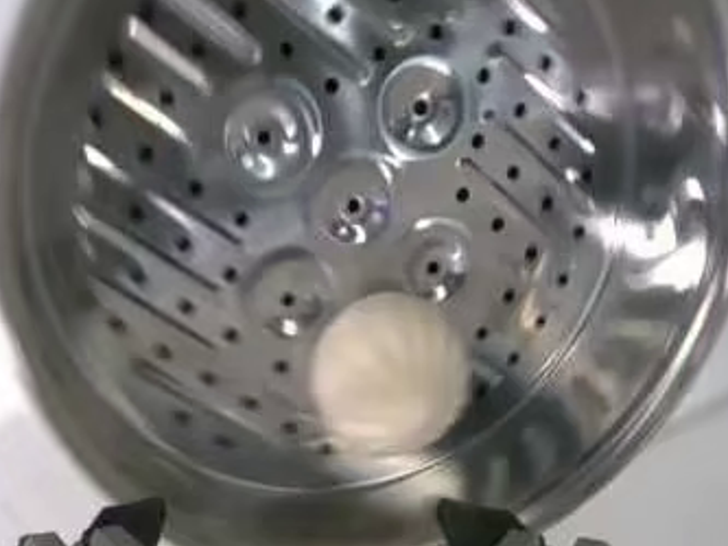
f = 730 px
Question: With the gripper opened to 1 inch, will the bun near (388, 370) fit between the fingers?
Answer: no

